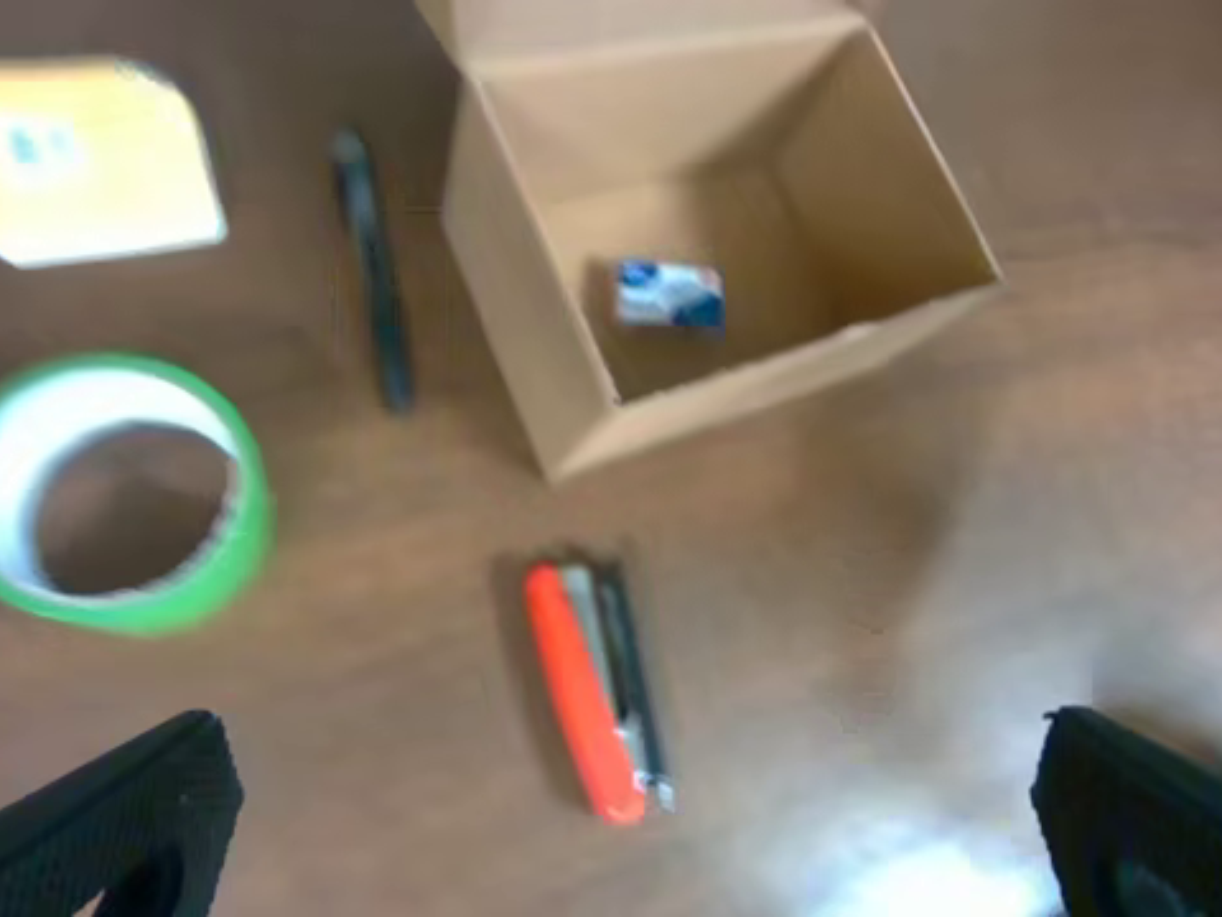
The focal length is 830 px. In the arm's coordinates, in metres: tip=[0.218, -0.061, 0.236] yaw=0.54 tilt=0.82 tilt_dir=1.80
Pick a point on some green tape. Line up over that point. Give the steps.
Green tape: at (75, 398)
Spot straight below the gripper: (447, 732)
Error right in the picture ~ -0.137 m
Error up in the picture ~ 0.108 m
Picture right, in the arm's axes = (cos(yaw), sin(yaw)) = (cos(0.54), sin(0.54)) = (0.858, 0.514)
Picture up, in the arm's axes = (-sin(yaw), cos(yaw)) = (-0.514, 0.858)
Move = error right * picture right + error up * picture up = -0.137 * (0.858, 0.514) + 0.108 * (-0.514, 0.858) = (-0.173, 0.022) m
Target = tip + move = (0.218, -0.061) + (-0.173, 0.022) = (0.045, -0.039) m
Length of the move = sqrt((-0.173)**2 + 0.022**2) = 0.174 m
Lined up to begin with (within 0.02 m)? 0.174 >= 0.02, so no
